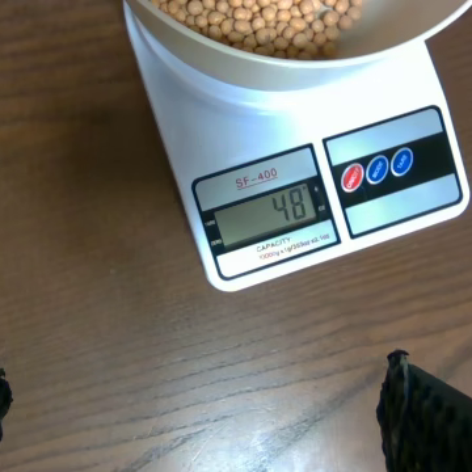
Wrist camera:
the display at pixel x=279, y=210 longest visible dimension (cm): 5.1
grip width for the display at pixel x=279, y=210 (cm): 2.1
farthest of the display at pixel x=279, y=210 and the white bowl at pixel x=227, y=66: display
